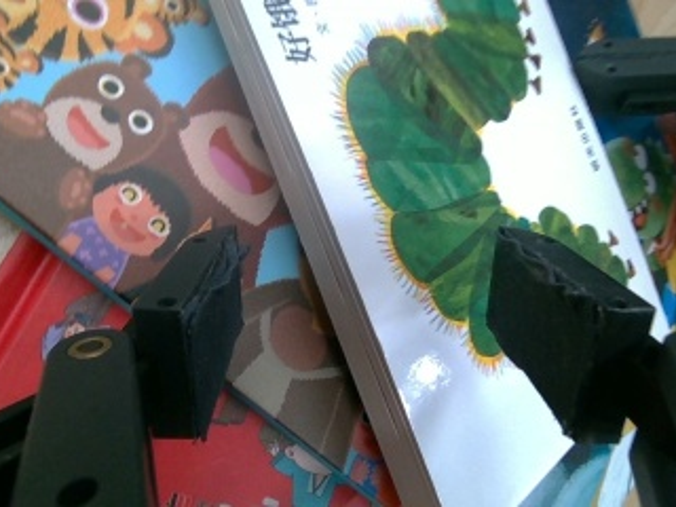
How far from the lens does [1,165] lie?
0.09m

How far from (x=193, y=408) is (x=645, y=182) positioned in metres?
0.23

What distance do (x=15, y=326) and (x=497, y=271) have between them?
103 mm

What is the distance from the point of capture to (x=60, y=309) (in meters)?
0.10

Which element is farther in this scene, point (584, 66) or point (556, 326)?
point (584, 66)

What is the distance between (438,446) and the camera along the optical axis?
4.68 inches

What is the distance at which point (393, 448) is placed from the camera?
12.0 cm

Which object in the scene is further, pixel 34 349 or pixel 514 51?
pixel 514 51

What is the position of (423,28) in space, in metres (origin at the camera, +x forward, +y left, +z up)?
(0.138, -0.026, 0.068)

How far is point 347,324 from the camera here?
0.12 meters

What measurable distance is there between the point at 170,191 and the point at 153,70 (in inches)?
1.19

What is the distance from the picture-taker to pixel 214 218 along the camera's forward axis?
11.3cm

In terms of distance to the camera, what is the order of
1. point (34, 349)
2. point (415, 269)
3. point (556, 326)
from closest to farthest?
point (556, 326) → point (34, 349) → point (415, 269)

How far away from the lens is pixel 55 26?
99 mm

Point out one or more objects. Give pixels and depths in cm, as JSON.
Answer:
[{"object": "caterpillar book", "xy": [463, 180], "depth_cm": 13.7}, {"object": "bear-and-tiger book", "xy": [117, 117], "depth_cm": 10.4}]

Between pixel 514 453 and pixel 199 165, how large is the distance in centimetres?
11.8

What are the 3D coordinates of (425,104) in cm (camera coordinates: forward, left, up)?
(13.3, -2.5, 4.3)

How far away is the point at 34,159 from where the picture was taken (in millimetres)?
93
